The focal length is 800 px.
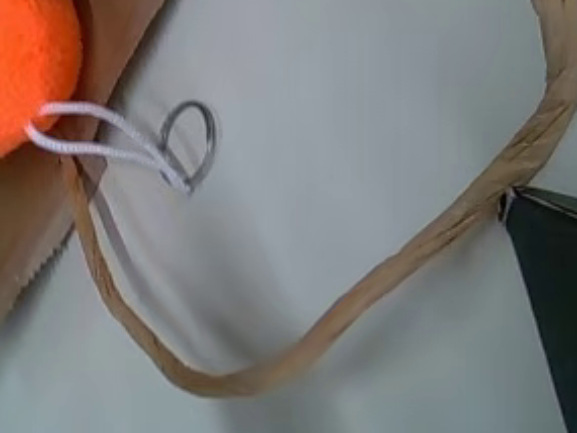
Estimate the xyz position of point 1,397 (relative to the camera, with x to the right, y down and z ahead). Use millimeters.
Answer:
(-86, 54, 236)

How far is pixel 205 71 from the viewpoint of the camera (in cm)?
16.7

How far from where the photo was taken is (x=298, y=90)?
0.475 feet

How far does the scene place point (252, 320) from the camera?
15.4 cm

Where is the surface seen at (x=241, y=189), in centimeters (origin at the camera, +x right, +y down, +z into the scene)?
(-0.9, -0.6, 15.8)

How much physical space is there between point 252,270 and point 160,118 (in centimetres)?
4.6

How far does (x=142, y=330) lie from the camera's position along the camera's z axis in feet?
0.551

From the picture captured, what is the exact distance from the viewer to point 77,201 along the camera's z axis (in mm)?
183

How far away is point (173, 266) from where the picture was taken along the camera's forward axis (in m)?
0.173

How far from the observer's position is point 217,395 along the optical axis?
0.148m

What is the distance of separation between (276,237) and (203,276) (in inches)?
0.95

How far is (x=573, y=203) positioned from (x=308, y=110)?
0.192 feet

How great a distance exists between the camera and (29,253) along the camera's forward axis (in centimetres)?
19.0

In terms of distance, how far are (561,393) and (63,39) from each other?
0.119 m

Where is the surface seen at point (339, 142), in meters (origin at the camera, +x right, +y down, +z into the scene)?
(0.008, -0.012, 0.135)

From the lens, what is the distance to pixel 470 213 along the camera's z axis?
10.9 cm
